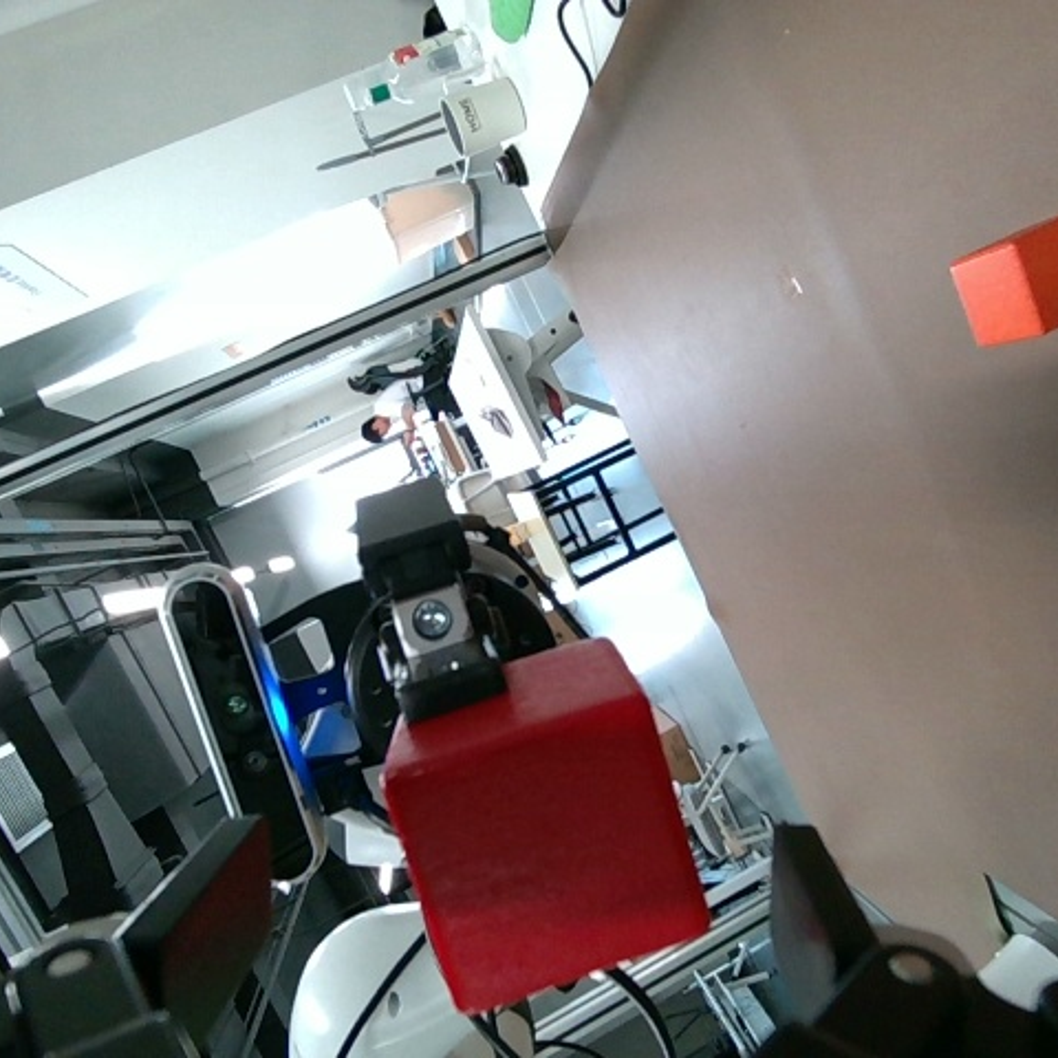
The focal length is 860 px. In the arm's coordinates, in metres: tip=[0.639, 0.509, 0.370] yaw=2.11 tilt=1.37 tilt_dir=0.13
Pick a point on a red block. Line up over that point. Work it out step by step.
Red block: pixel (547, 823)
Going straight down, the gripper lands at: (622, 791)
Offset right in the picture ≈ -0.001 m
Offset up in the picture ≈ -0.006 m
Picture right, in the arm's axes = (cos(yaw), sin(yaw)) = (cos(2.11), sin(2.11)) = (-0.513, 0.858)
Picture up, in the arm's axes = (-sin(yaw), cos(yaw)) = (-0.858, -0.513)
Move = offset right × picture right + offset up × picture up = -0.001 × (-0.513, 0.858) + (-0.006) × (-0.858, -0.513) = (0.006, 0.002) m
Goal = tip + move = (0.639, 0.509) + (0.006, 0.002) = (0.645, 0.511) m
Length of the move = √(0.006² + 0.002²) = 0.006 m
Lined up to begin with (within 0.02 m)? 0.006 < 0.02, so yes
